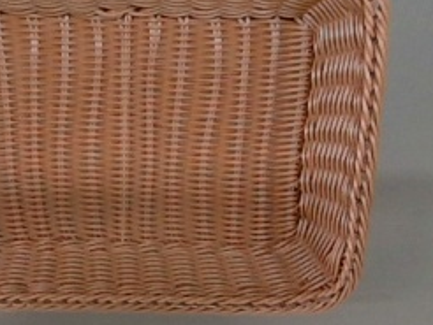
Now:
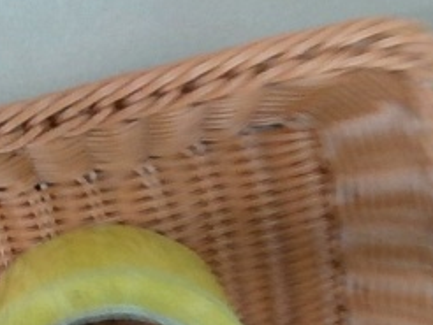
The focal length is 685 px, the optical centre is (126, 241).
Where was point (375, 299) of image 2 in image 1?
[321, 137]
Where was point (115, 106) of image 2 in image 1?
out of view
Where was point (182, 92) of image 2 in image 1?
out of view
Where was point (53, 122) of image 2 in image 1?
out of view
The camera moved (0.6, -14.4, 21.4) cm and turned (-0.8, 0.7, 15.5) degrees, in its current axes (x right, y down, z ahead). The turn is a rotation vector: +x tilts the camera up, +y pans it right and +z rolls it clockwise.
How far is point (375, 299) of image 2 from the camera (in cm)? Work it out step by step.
Match in image 1: (321, 137)
Lens distortion: small
Corrected for the turn = (321, 137) rotated by (0.8, -0.7, -15.5) degrees = (277, 80)
Parallax in y = 80 − 299 = -219 px
Pixels from centre = 80 − 241 = -161 px
Depth = (focal length × move down − pixels from centre × move ahead) / parallax = (685 × (-14.4) − (-161) × 21.4) / (-219) = (-9864 − (-3445.4)) / (-219) = -6418.6 / (-219) = 29.3 cm
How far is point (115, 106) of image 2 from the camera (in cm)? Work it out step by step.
Match in image 1: out of view, so can't triangulate
Depth ≈ 21.0 cm
